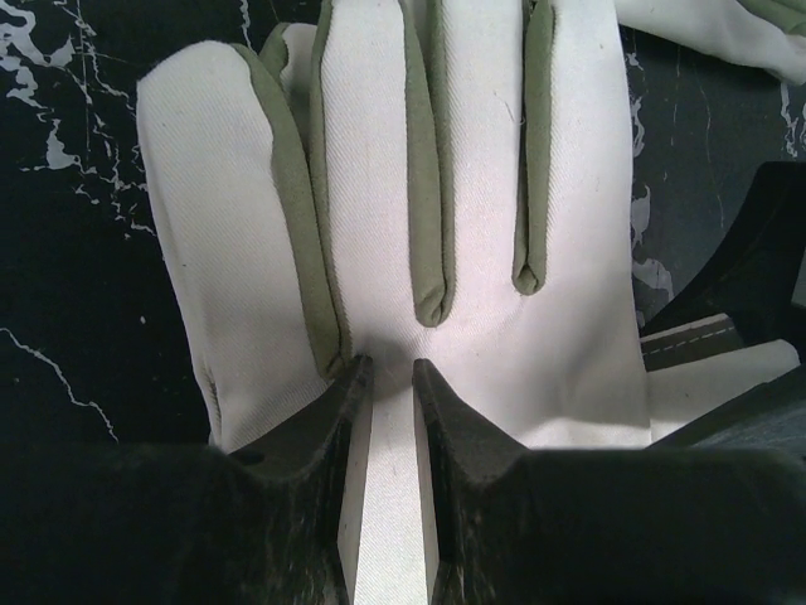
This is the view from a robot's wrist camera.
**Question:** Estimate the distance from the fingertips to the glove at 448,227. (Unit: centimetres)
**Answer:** 4.5 cm.

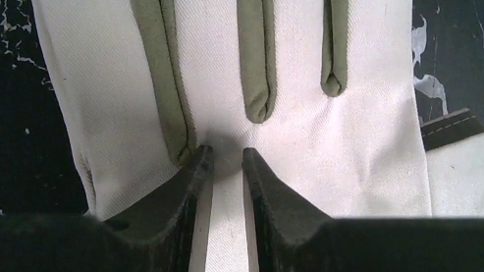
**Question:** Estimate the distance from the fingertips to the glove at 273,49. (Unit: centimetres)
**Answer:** 4.4 cm.

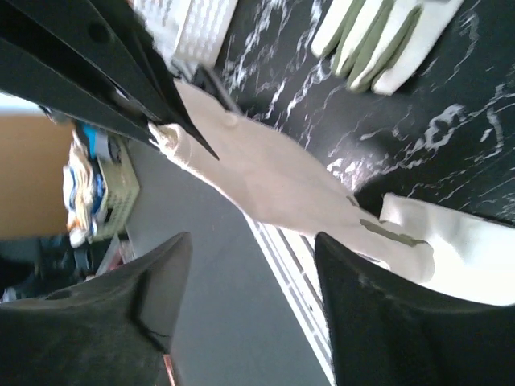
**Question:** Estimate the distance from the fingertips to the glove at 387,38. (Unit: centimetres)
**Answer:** 27.5 cm.

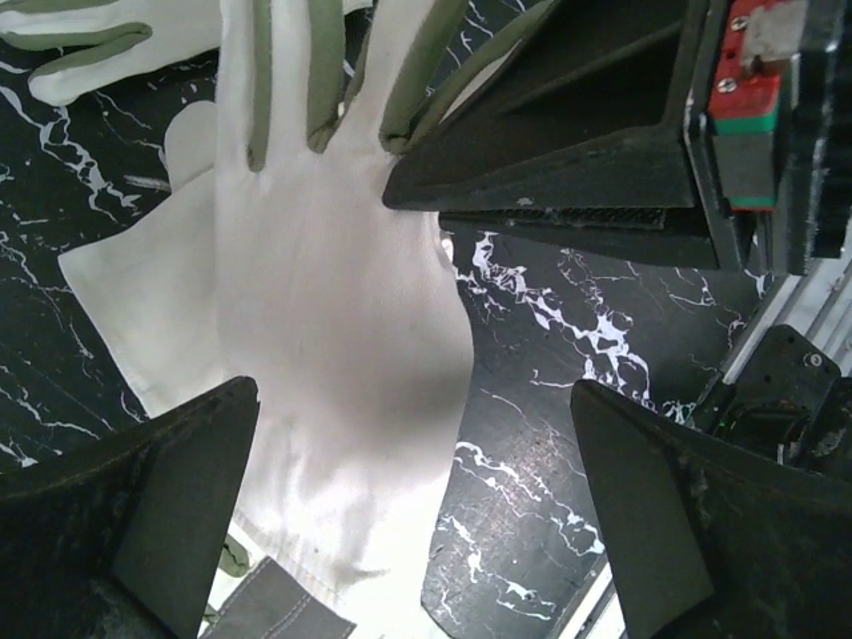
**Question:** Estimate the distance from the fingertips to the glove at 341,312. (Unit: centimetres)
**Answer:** 3.5 cm.

